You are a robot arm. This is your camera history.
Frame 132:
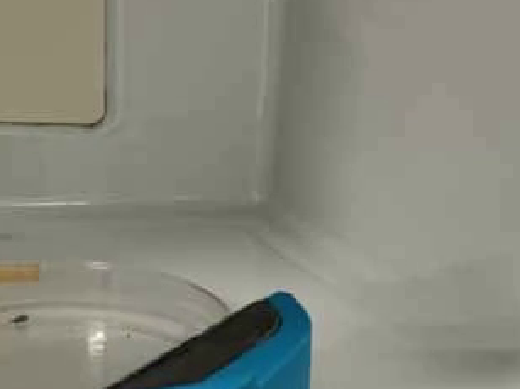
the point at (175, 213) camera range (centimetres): 36.1
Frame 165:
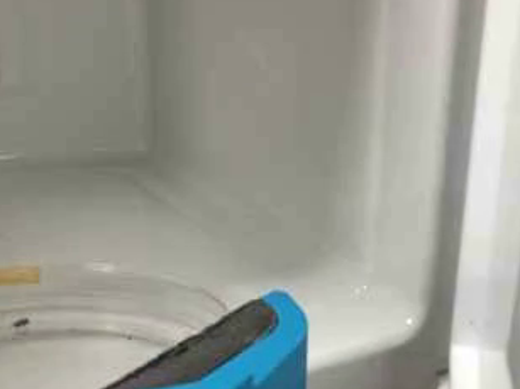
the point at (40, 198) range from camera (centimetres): 37.0
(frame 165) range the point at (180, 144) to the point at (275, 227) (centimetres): 10.2
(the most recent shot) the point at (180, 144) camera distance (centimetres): 40.0
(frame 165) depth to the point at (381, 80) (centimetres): 24.4
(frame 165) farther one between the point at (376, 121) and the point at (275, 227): point at (275, 227)
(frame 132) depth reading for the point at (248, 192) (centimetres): 37.1
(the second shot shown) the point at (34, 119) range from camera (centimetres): 41.5
